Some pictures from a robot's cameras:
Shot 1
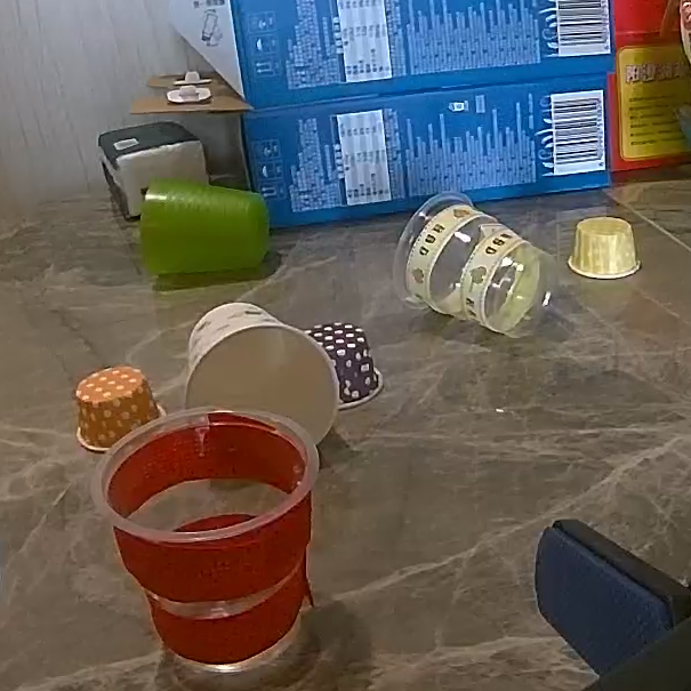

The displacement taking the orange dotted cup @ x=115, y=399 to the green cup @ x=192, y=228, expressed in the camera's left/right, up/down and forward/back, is 0.02 meters to the right, 0.11 meters up and 0.18 meters forward.
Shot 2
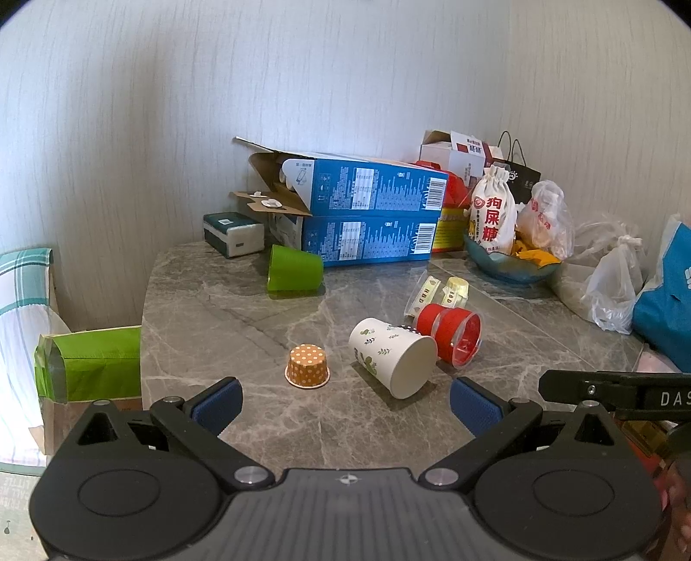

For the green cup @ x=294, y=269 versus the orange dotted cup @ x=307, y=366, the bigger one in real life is the green cup.
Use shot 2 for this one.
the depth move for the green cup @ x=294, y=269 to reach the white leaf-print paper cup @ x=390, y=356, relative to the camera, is closer
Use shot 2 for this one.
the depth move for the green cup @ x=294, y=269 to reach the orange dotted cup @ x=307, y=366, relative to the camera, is closer
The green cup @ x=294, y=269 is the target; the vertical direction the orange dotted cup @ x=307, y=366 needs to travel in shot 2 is up.
